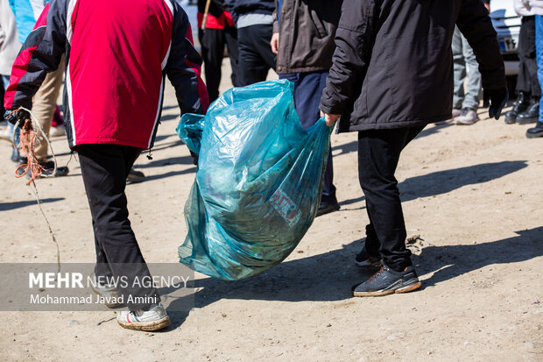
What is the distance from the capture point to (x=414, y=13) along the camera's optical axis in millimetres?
3014

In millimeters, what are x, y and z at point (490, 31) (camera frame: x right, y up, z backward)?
(1069, 725, -3268)

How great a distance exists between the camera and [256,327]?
10.6ft

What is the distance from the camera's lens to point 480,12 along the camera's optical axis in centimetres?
321

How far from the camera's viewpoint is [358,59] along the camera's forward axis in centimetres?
305

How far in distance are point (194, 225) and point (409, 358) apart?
130 centimetres

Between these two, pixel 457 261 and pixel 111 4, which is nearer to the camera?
pixel 111 4

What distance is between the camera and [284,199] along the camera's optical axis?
128 inches

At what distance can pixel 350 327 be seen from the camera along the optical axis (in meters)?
3.08

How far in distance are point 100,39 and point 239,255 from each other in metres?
1.21

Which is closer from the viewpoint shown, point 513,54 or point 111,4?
point 111,4

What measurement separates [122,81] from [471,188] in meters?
2.91

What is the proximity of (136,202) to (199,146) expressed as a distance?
243cm

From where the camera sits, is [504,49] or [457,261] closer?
[457,261]

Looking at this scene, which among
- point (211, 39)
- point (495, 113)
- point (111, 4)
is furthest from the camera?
point (211, 39)

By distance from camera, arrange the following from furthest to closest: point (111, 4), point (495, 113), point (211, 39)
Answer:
point (211, 39) → point (495, 113) → point (111, 4)

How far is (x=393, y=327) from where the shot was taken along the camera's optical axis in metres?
2.98

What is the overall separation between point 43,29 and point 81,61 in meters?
0.25

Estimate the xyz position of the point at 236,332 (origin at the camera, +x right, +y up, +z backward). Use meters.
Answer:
(-0.17, -0.72, -3.20)

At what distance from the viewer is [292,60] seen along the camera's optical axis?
456 cm

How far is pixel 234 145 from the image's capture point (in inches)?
123

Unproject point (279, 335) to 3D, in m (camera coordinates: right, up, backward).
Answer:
(0.04, -0.72, -3.12)

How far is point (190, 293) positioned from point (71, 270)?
914mm
